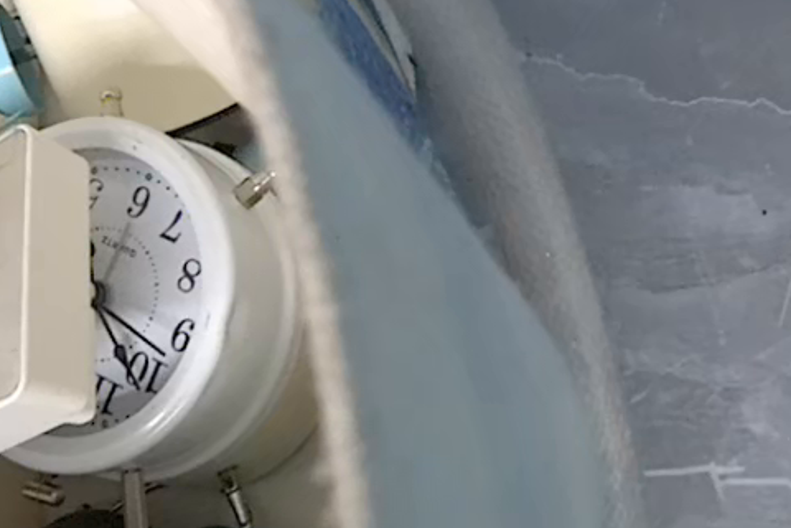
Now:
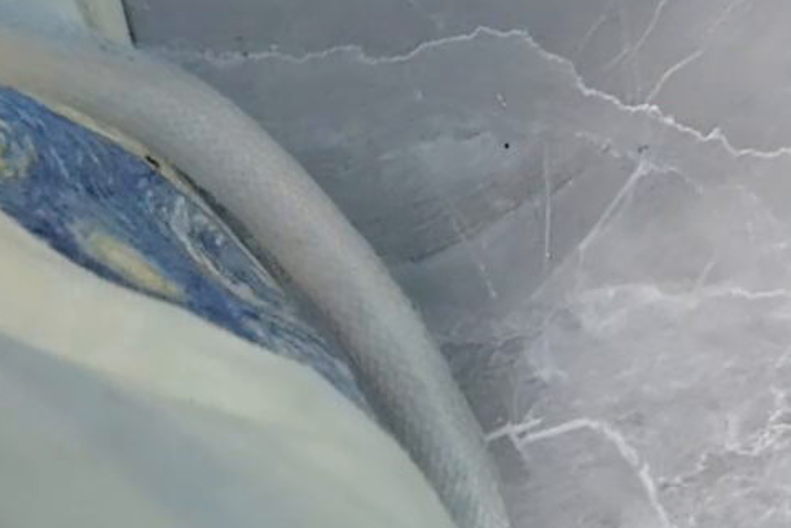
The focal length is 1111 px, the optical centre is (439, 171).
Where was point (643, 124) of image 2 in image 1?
out of view
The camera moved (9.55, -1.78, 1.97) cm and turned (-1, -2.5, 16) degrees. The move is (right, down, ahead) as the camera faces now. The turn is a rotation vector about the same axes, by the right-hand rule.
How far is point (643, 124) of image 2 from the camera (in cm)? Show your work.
In image 1: out of view, so can't triangulate
Depth by eye ≈ 31.1 cm
